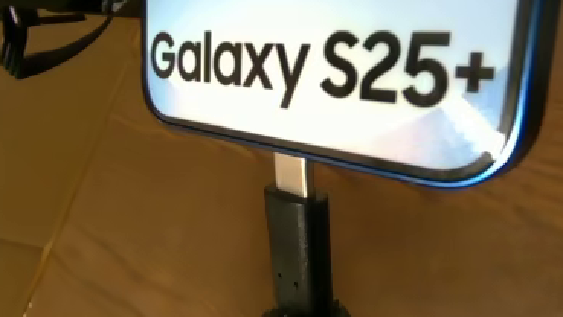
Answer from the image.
Would pixel x=412, y=89 be farther from the viewpoint than pixel x=51, y=92? Write 1 for yes and 0 for no.
0
Would you say pixel x=162, y=23 or pixel x=333, y=6 is farther from the camera?
pixel x=162, y=23
I'd like the distance from the camera to pixel x=83, y=122. (in centimetres)
88.4 cm
Checking: how far is pixel x=412, y=89 from pixel x=162, y=23 (centimetres)?
5.0 cm
what is distance of pixel x=247, y=121 to the camera
(in centimetres)
7.9 cm
Any idea how far pixel x=83, y=122 is from pixel x=333, y=6 (centimetres)?
89.4 cm
